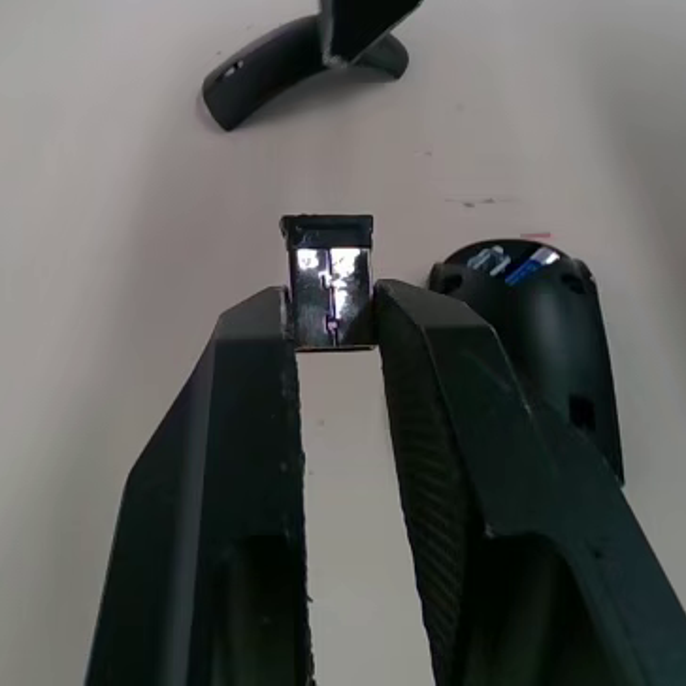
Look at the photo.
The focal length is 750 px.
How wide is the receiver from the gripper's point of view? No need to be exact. 1 cm.
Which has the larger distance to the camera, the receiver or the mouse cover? The mouse cover.
